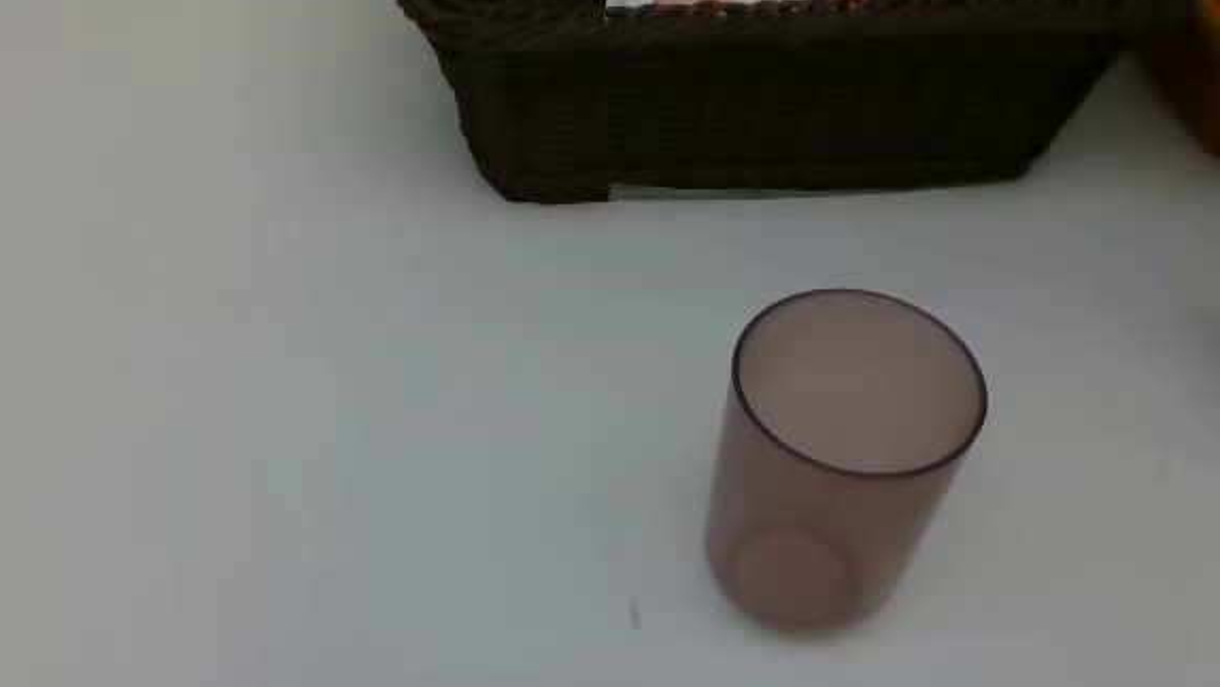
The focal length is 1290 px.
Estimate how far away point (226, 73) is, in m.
0.572
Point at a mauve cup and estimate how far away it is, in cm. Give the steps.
Position in the image: (859, 396)
Opposite edges: (820, 625), (874, 293)
Apparent size = √((874 - 820)² + (625 - 293)²) = 336 px
Actual size ≈ 10.2 cm
Depth = focal length · actual size / apparent size = 1290 · 10.2 / 336 = 39.2 cm
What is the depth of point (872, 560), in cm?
36.8
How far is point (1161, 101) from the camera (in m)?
0.591
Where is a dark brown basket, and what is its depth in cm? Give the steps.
Position in the image: (938, 81)
Opposite edges: (445, 75), (1097, 75)
Apparent size = 1097 - 445 = 652 px
Actual size ≈ 24.7 cm
Depth = focal length · actual size / apparent size = 1290 · 24.7 / 652 = 48.9 cm
